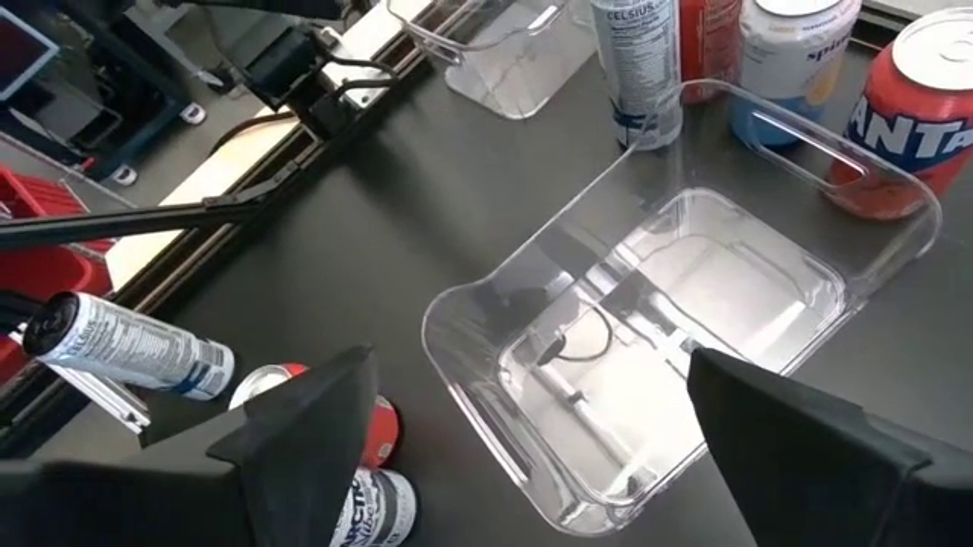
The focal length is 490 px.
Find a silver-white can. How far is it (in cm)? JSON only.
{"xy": [85, 335], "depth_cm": 37.5}
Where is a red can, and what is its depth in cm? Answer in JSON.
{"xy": [909, 123], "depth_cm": 26.0}
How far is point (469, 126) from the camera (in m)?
0.523
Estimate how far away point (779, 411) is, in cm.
7.8
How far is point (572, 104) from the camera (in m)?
0.485
